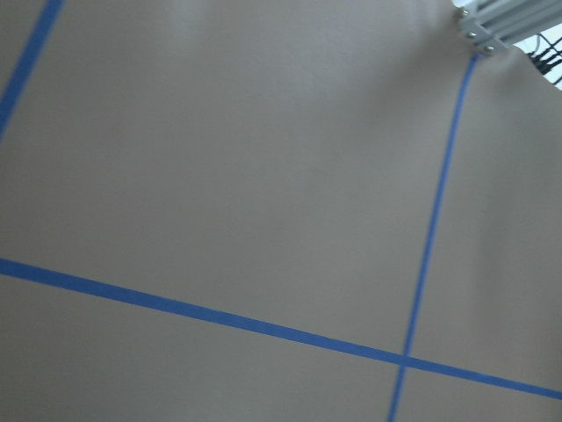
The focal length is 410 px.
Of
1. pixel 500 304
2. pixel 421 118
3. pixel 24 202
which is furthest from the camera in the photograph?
pixel 500 304

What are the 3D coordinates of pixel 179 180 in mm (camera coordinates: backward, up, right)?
(-323, 25, -81)

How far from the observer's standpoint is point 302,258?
1.212 feet

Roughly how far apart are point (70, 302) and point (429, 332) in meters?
0.346

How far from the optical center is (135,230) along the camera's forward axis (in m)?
0.307

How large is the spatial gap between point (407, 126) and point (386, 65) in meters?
0.066

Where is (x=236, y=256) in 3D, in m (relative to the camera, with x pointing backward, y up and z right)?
(-0.341, -0.036, -0.037)

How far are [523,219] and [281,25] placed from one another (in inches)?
15.01

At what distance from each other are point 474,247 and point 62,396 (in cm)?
42.8

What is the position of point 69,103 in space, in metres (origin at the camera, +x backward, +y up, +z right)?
(-0.291, 0.078, -0.151)

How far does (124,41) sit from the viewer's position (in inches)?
12.16

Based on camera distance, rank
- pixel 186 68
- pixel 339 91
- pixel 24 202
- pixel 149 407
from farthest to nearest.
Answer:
1. pixel 339 91
2. pixel 186 68
3. pixel 149 407
4. pixel 24 202

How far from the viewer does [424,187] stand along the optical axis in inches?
17.30

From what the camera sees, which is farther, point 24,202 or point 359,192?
point 359,192

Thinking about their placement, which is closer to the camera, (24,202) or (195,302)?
(24,202)

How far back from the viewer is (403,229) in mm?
424

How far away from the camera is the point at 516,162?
51.1 cm

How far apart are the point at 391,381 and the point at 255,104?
300mm

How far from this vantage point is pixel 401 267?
0.420m

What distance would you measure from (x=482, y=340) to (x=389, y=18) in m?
0.373

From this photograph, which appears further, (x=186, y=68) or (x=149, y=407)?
(x=186, y=68)

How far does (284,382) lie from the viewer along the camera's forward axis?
355 millimetres

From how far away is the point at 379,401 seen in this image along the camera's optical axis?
40.1cm
